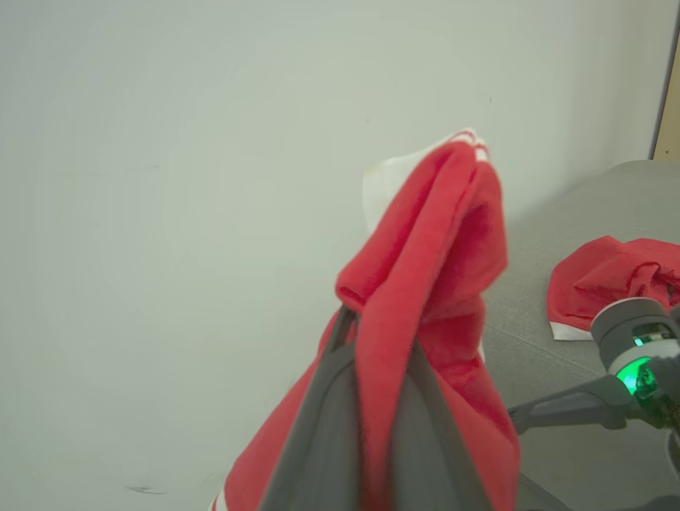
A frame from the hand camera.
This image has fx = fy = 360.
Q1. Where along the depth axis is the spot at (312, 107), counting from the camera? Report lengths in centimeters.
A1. That's 50.7 cm.

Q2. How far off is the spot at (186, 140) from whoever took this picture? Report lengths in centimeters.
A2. Maybe 43.4 cm.

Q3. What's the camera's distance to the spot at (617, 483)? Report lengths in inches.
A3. Its depth is about 14.6 in.

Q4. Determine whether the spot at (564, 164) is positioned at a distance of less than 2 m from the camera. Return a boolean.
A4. True

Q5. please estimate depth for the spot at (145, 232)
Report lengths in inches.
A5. It's about 17.4 in away.

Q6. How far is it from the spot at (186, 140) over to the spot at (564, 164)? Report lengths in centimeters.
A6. 103.0 cm or so.

